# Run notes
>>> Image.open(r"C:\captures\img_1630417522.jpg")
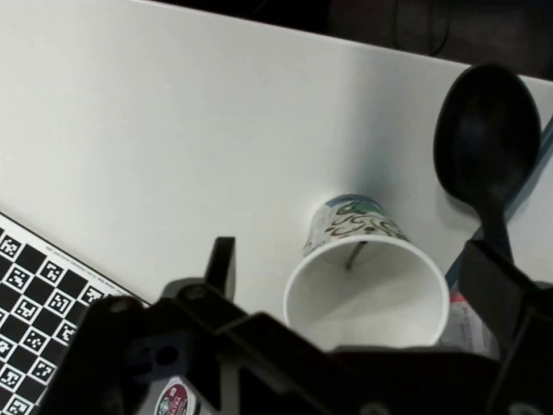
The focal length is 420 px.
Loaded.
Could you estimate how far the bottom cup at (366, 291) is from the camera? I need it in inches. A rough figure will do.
12 inches.
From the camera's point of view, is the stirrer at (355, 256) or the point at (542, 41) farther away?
The point at (542, 41).
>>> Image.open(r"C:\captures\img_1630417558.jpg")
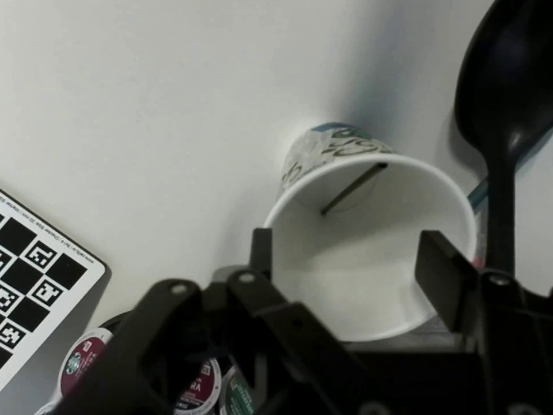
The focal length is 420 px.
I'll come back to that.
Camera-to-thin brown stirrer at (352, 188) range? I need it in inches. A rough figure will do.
11 inches.
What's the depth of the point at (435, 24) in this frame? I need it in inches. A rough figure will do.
9 inches.
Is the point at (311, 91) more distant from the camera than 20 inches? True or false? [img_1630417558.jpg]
False.
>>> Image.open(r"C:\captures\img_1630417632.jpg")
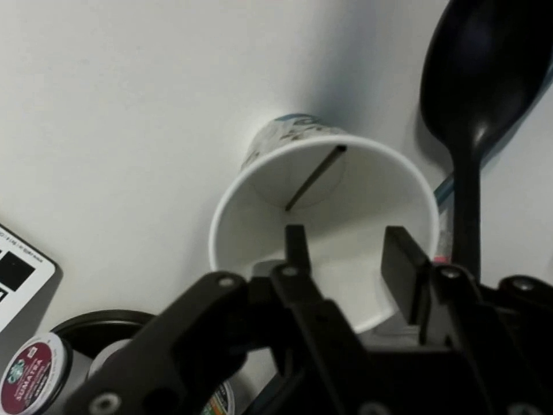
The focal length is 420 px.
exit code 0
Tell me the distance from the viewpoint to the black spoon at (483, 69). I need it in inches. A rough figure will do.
8 inches.
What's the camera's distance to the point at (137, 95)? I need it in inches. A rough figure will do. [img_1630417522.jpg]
12 inches.
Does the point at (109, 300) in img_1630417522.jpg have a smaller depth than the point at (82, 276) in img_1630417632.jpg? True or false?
True.
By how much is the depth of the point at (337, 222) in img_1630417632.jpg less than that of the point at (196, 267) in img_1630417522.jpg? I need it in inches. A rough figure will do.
5 inches.
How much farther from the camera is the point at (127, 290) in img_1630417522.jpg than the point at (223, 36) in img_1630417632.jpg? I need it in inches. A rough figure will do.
5 inches.
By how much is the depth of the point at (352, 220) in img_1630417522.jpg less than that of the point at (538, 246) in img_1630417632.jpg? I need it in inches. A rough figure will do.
2 inches.
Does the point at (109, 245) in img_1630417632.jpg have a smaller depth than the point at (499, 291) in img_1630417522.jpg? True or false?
False.
